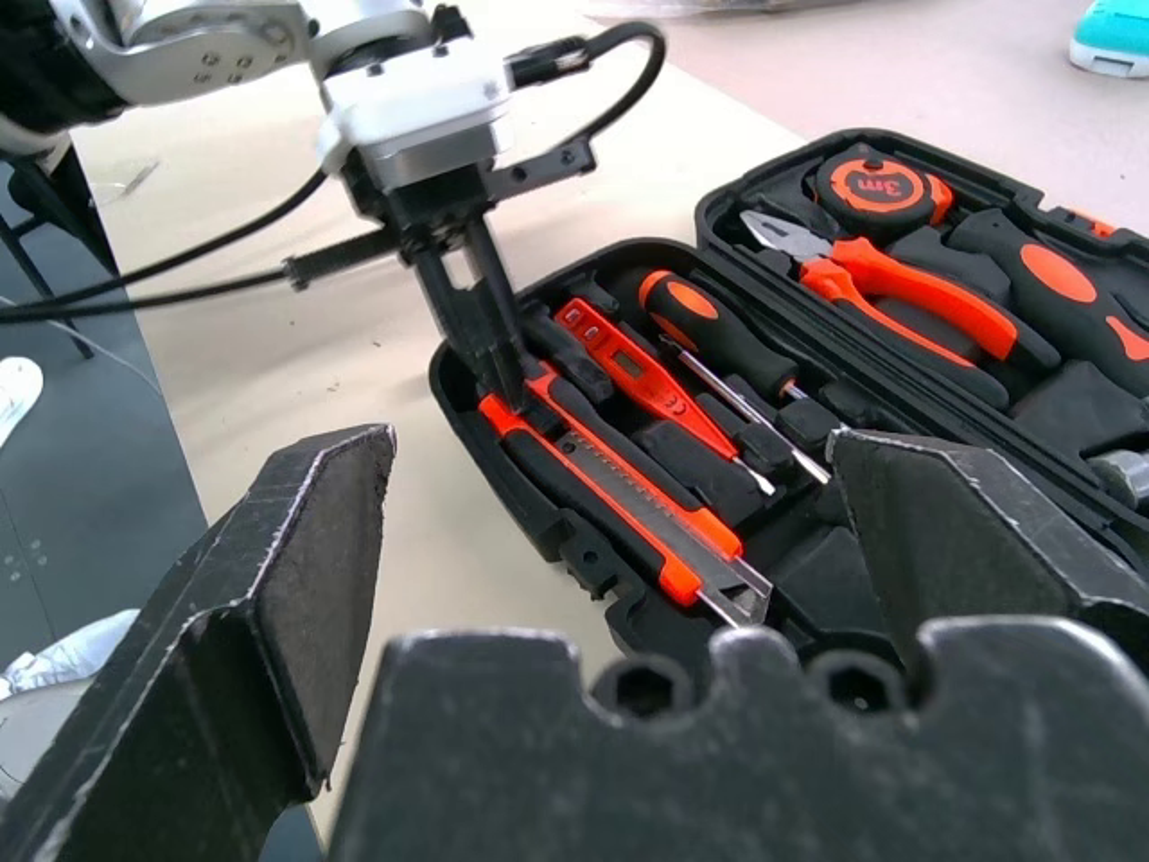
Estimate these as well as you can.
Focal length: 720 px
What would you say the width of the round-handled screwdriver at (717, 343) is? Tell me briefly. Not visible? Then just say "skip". From the image, the width of the round-handled screwdriver at (717, 343) is estimated at 0.022 metres.
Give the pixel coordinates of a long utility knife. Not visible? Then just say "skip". (620, 498)
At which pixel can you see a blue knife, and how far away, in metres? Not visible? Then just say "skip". skip
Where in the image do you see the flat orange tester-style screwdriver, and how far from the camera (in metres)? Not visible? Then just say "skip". (632, 372), 0.292 metres
